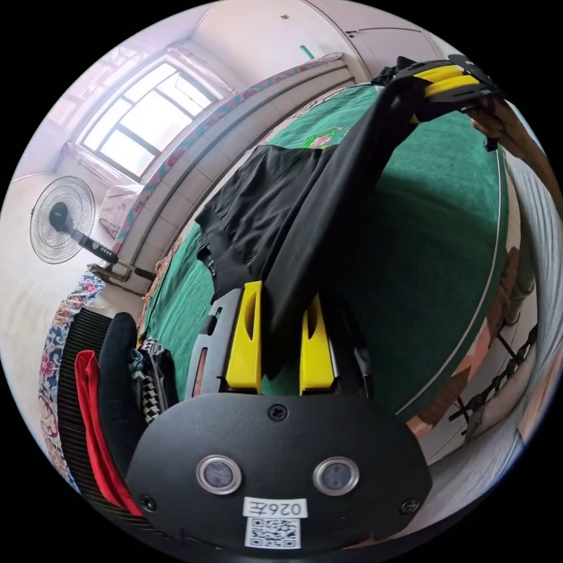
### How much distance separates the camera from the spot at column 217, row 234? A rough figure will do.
approximately 47 centimetres

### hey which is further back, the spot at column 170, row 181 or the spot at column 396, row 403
the spot at column 170, row 181

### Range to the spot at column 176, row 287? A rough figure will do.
approximately 61 centimetres

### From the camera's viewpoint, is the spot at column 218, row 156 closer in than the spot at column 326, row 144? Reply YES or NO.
NO

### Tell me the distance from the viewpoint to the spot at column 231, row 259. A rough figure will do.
approximately 35 centimetres

